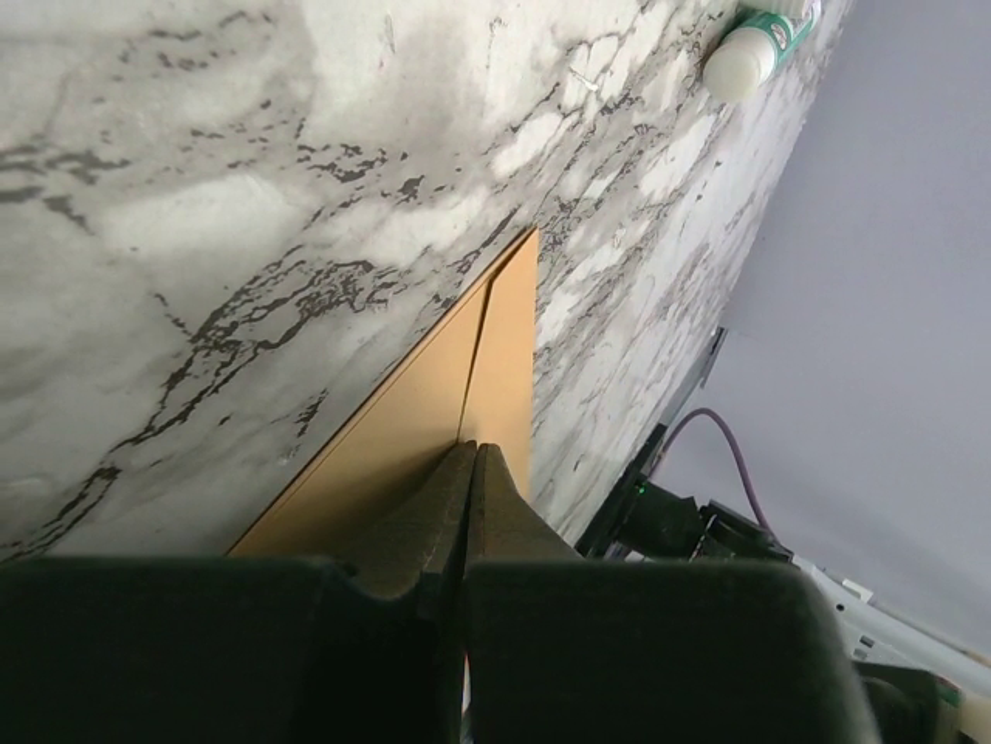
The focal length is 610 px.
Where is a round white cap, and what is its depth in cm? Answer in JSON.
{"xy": [734, 73], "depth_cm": 18.6}
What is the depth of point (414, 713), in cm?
6.2
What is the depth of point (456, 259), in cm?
10.9
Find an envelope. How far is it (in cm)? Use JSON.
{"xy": [462, 386], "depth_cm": 13.4}
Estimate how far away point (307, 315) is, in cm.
8.0
